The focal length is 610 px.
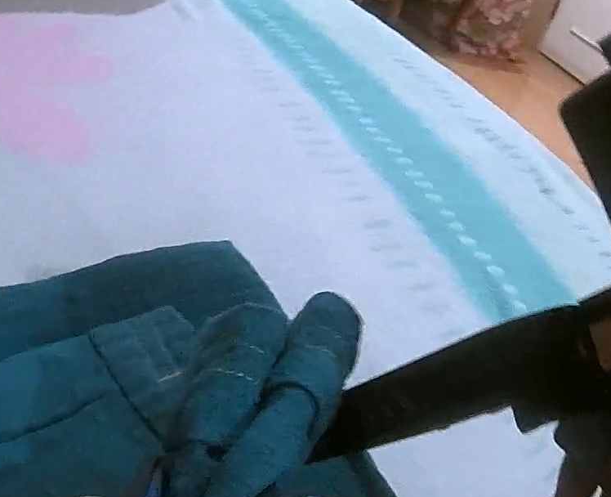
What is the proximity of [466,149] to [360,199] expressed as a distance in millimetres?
193

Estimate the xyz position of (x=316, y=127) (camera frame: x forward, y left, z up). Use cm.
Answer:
(53.1, -1.2, 10.5)

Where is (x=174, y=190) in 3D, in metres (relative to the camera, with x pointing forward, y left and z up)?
(0.400, 0.086, 0.040)

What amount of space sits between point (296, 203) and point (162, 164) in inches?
3.81

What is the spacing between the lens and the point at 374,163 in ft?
1.672

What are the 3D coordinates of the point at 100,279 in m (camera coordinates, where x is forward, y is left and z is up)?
(0.284, 0.099, -0.014)

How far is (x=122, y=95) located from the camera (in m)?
0.488

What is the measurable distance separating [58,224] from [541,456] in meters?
0.308

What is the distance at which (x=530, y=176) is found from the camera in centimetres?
59.8

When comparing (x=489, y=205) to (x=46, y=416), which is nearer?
(x=46, y=416)

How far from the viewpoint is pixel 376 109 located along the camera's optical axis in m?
0.604

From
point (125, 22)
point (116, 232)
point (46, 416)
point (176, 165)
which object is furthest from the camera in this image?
point (125, 22)

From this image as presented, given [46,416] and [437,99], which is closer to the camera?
[46,416]

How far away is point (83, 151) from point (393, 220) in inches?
8.91

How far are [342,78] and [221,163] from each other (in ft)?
0.840

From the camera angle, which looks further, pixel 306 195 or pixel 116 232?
pixel 306 195

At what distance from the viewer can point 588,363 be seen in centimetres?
15.2

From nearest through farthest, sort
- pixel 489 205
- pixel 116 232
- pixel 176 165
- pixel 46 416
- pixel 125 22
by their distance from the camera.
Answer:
1. pixel 46 416
2. pixel 116 232
3. pixel 176 165
4. pixel 489 205
5. pixel 125 22

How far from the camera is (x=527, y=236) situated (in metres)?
0.496

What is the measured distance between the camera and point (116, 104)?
18.65 inches

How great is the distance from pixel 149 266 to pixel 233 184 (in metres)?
0.139

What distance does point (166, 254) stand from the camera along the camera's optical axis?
12.20 inches

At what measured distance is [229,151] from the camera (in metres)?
0.456
